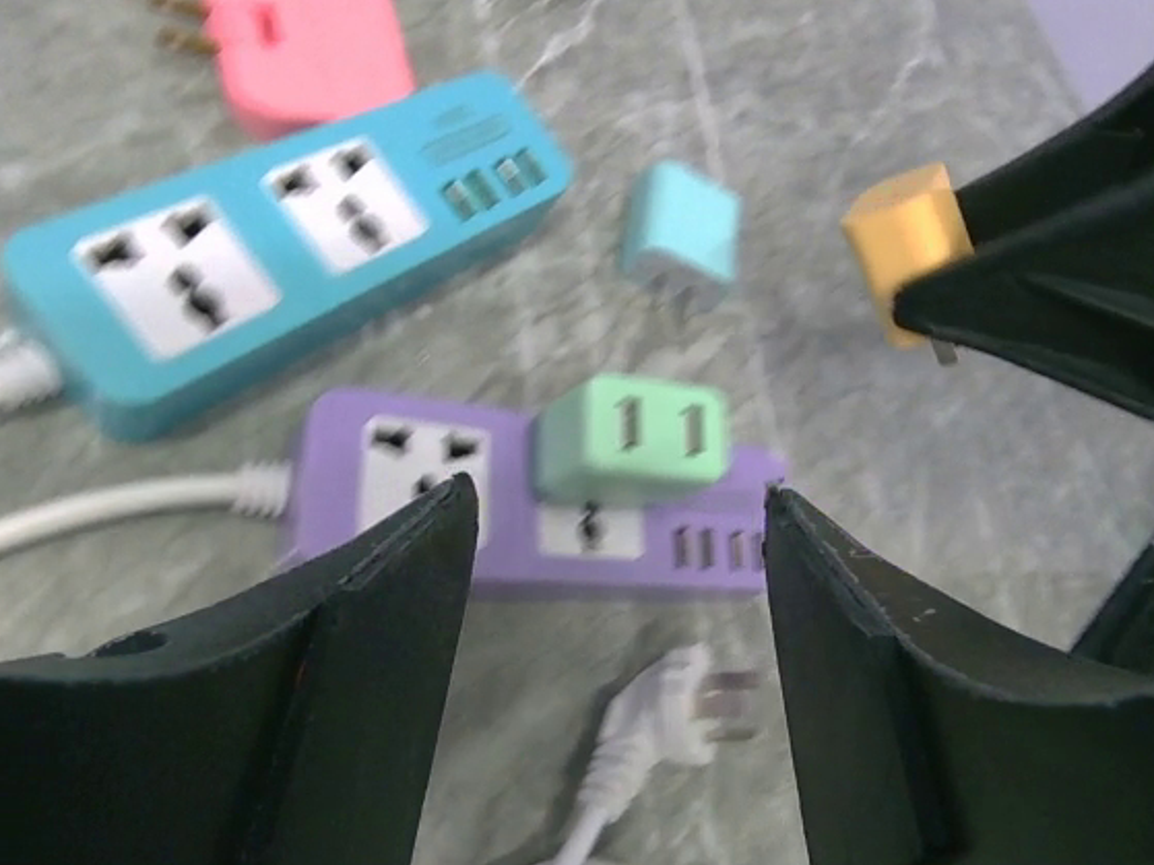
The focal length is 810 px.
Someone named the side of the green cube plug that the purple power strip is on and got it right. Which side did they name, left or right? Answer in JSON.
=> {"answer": "left"}
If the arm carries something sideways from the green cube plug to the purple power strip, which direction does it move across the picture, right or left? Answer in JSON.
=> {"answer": "left"}
